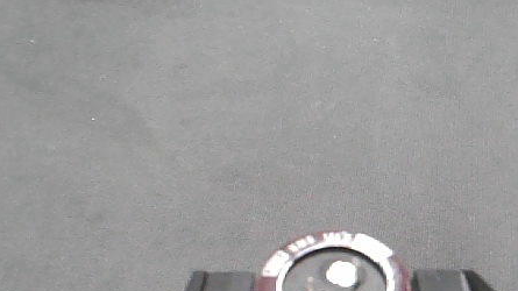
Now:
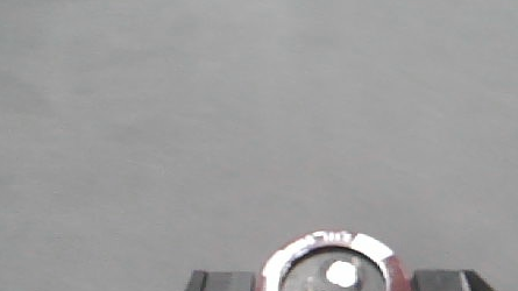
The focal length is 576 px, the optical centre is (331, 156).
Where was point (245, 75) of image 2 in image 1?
[349, 116]
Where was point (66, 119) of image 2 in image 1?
[163, 150]
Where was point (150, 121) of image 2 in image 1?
[248, 161]
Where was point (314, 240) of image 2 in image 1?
moved
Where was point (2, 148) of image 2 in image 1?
[97, 177]
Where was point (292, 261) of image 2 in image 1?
moved
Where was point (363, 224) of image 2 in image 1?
out of view
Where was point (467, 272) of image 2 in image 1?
on the gripper
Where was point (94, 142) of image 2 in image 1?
[190, 180]
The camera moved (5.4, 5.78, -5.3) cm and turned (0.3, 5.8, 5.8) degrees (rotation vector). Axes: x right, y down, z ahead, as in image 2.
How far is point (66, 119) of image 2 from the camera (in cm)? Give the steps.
Same point in image 1: (163, 150)
Lens distortion: small
With the camera's turn undone = (163, 150) rotated by (-0.3, -5.8, -5.8) degrees = (98, 173)
Shift in y = 173 - 119 = 54 px
Pixels from centre = 173 - 156 = 17 px
Depth = (focal length * move down - pixels from centre * move ahead) / shift = (576 * 5.78 - 17 * (-5.3)) / 54 = (3329.28 - (-90.1)) / 54 = 3419.38 / 54 = 63.3 cm
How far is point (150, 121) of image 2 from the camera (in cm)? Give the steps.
Same point in image 1: (248, 161)
Lens distortion: small
With the camera's turn undone = (248, 161) rotated by (-0.3, -5.8, -5.8) degrees = (189, 176)
Shift in y = 176 - 121 = 55 px
Pixels from centre = 176 - 156 = 20 px
Depth = (focal length * move down - pixels from centre * move ahead) / shift = (576 * 5.78 - 20 * (-5.3)) / 55 = (3329.28 - (-106)) / 55 = 3435.28 / 55 = 62.5 cm
